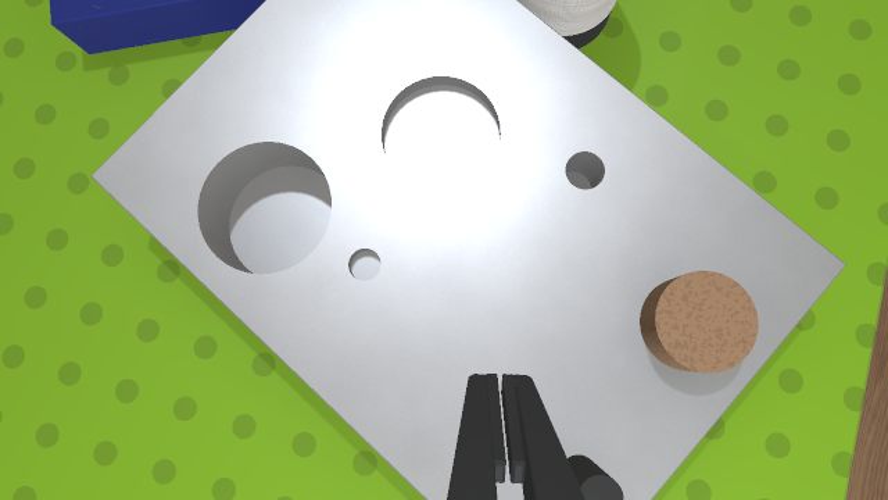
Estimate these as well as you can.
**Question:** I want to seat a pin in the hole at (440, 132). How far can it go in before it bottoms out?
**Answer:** approx. 0.8cm

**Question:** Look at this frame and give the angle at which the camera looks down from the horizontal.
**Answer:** approx. 81°

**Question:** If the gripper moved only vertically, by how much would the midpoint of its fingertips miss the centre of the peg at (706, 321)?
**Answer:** approx. 6.8cm

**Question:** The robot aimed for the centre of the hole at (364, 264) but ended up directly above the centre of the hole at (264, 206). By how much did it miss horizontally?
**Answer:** approx. 4.1cm

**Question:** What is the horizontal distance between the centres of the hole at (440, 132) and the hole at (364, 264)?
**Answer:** approx. 5.3cm

